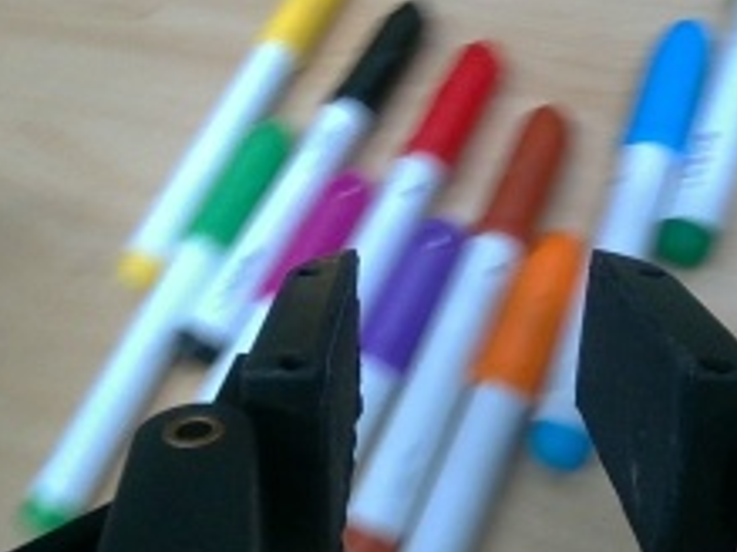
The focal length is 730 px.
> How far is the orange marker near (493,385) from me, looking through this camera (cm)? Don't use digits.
eighteen centimetres
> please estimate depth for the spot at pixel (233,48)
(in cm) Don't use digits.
twenty-seven centimetres
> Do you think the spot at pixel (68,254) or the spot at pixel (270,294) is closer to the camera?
the spot at pixel (270,294)
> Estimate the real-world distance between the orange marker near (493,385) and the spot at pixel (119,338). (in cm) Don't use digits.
twelve centimetres
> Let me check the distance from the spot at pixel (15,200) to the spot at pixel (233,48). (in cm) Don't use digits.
nine centimetres
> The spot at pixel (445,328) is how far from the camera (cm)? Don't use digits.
nineteen centimetres
